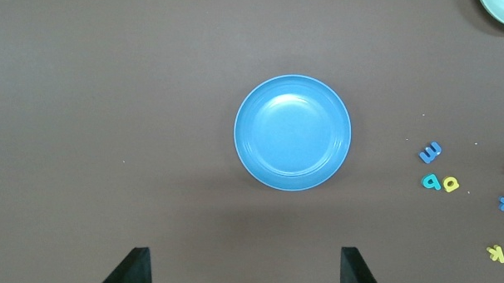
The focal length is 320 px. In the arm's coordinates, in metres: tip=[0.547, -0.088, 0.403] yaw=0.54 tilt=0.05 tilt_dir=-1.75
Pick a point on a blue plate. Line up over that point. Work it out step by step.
Blue plate: pixel (293, 125)
Going straight down, the gripper lands at: (268, 140)
Gap right in the image ≈ 0.043 m
Gap up in the image ≈ 0.025 m
Image right, in the arm's axes = (cos(yaw), sin(yaw)) = (cos(0.54), sin(0.54)) = (0.858, 0.514)
Image up, in the arm's axes = (-sin(yaw), cos(yaw)) = (-0.514, 0.858)
Move = gap right * image right + gap up * image up = 0.043 * (0.858, 0.514) + 0.025 * (-0.514, 0.858) = (0.024, 0.044) m
New position = tip + move = (0.547, -0.088) + (0.024, 0.044) = (0.571, -0.044) m
Length of the move = sqrt(0.024^2 + 0.044^2) = 0.050 m
Lined up already (within 0.02 m)? 0.050 >= 0.02, so no
